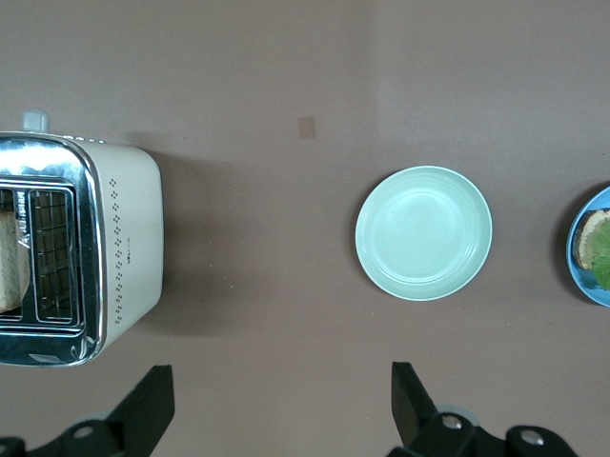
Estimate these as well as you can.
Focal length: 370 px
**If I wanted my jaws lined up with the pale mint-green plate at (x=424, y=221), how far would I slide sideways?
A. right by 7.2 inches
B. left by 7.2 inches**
A

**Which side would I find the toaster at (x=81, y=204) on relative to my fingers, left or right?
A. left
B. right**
A

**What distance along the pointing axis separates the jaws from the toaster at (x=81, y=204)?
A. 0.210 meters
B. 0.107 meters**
A

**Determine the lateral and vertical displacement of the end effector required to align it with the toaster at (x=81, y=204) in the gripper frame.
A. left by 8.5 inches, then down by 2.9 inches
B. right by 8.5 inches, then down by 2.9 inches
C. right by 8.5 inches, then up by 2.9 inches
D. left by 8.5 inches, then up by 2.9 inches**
D

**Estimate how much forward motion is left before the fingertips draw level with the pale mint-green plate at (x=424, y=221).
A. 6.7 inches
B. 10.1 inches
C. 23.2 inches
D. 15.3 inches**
D

